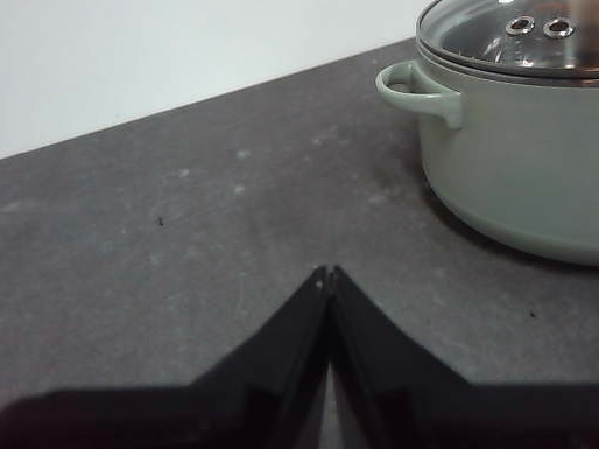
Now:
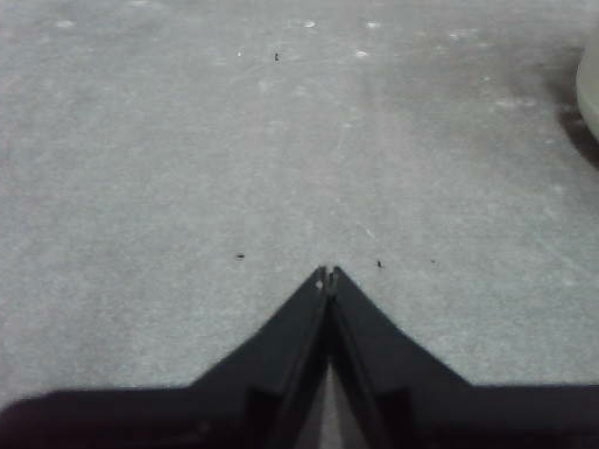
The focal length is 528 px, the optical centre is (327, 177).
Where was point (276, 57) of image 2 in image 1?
[161, 222]
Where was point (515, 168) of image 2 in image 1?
[400, 264]
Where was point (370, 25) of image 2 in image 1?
[240, 154]
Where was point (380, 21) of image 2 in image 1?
[249, 147]
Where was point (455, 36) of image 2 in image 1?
[318, 141]
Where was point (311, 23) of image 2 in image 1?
[185, 172]
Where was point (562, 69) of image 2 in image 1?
[414, 147]
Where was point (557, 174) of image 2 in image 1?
[435, 257]
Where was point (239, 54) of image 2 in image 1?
[124, 231]
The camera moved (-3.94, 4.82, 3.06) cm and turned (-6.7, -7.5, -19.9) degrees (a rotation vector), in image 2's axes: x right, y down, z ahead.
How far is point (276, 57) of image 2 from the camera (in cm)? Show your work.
In image 1: (161, 222)
Lens distortion: small
With the camera's turn undone = (161, 222) rotated by (6.7, 7.5, 19.9) degrees = (238, 115)
Shift in y = 115 - 57 = 58 px
Pixels from centre = 115 - 177 = -62 px
Depth = (focal length · move down - pixels from centre · move ahead) / shift = (528 · 4.82 - (-62) · 3.06) / 58 = (2544.96 - (-189.72)) / 58 = 2734.68 / 58 = 47.1 cm
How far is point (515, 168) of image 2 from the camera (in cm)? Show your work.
In image 1: (400, 264)
Lens distortion: small
With the camera's turn undone = (400, 264) rotated by (6.7, 7.5, 19.9) degrees = (445, 236)
Shift in x = 445 - 515 = -70 px
Pixels from centre = 445 - 327 = 118 px
Depth = (focal length · move right - pixels from centre · move ahead) / shift = (528 · (-3.94) - 118 · 3.06) / (-70) = (-2080.32 - 361.08) / (-70) = -2441.4 / (-70) = 34.9 cm
